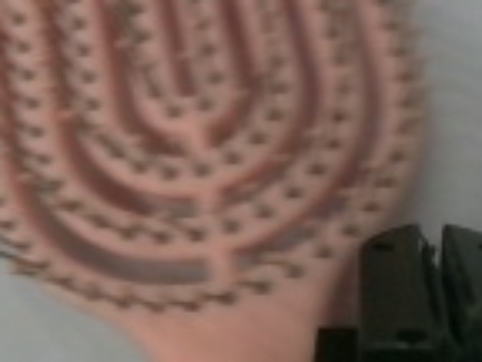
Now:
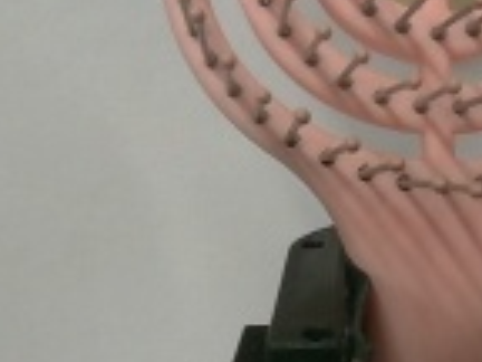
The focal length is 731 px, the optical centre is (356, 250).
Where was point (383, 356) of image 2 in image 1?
moved
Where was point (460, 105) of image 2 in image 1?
moved
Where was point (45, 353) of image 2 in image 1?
out of view
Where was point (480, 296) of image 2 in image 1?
moved
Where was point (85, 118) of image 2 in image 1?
out of view
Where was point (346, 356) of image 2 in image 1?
on the gripper
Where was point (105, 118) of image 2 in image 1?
out of view
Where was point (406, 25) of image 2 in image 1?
moved
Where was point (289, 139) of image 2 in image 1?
moved
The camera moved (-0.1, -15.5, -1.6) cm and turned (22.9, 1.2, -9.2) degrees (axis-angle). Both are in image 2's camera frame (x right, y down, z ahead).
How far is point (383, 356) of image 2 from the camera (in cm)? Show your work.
Match in image 1: it moved, so can't triangulate
Depth by eye: about 8.6 cm
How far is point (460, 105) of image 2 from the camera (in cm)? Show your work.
Match in image 1: it moved, so can't triangulate
Depth by eye: about 8.1 cm
